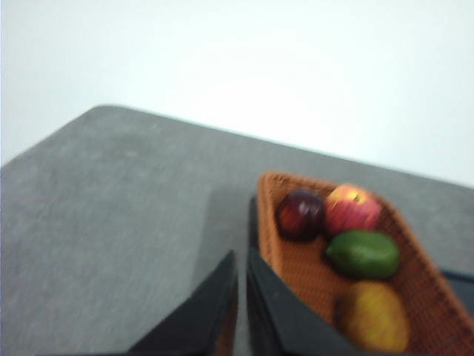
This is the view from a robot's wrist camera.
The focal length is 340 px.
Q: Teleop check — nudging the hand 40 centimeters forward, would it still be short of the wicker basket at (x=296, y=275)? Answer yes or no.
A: No
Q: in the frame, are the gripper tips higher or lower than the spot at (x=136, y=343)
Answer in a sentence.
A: The gripper tips are higher in the frame.
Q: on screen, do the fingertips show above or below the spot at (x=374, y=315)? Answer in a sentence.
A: The fingertips appear above the spot at (x=374, y=315) in the camera image.
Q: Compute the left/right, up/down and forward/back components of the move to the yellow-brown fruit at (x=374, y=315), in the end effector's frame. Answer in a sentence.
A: In the end effector's own frame, reaching the yellow-brown fruit at (x=374, y=315) takes a move of 11.2 centimeters to the right, 14.1 centimeters down and 12.6 centimeters forward.
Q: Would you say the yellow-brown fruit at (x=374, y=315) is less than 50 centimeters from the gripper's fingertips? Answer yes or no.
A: Yes
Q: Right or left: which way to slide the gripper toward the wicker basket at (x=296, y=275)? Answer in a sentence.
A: From the hand's current position, the wicker basket at (x=296, y=275) is to the right.
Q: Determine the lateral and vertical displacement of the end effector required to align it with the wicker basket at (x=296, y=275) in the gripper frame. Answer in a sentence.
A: The alignment correction needed for the wicker basket at (x=296, y=275) in the gripper frame is 5.9 centimeters to the right and 16.3 centimeters down.
